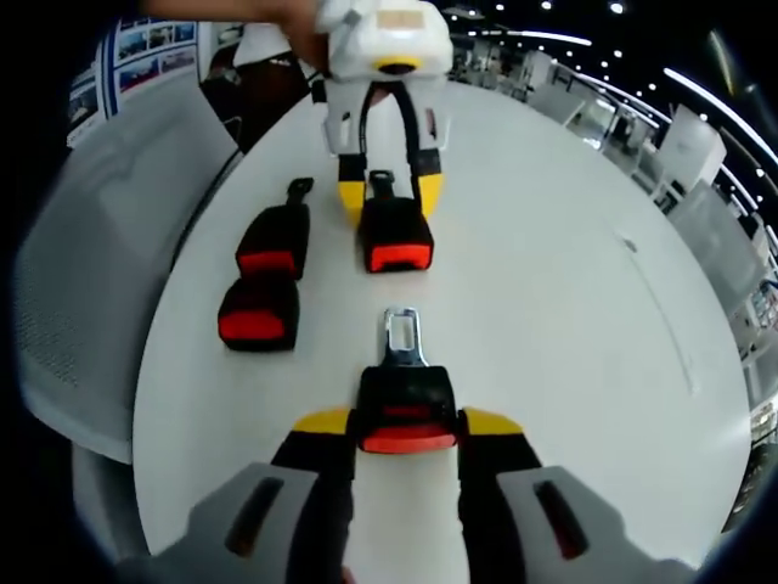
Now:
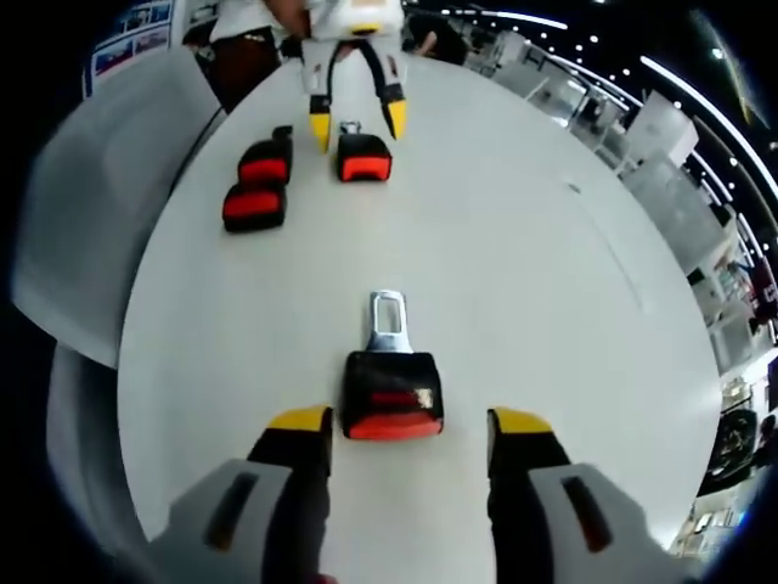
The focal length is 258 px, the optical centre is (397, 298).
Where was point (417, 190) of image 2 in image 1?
[464, 284]
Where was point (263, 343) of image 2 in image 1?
hidden
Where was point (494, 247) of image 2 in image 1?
[551, 363]
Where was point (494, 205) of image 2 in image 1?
[553, 294]
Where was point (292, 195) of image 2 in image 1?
[308, 293]
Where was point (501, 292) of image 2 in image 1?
[552, 426]
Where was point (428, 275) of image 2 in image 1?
hidden
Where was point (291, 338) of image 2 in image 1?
hidden
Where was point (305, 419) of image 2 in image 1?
on the gripper
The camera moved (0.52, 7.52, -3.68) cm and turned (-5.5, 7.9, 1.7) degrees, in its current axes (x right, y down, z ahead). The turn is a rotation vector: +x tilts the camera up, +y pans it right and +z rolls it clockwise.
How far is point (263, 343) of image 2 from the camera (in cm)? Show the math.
Same point in image 1: hidden, so can't triangulate
Estimated depth: about 13.9 cm
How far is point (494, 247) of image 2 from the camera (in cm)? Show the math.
Same point in image 1: (551, 363)
Lens distortion: too large to triangulate
Estimated depth: about 21.9 cm
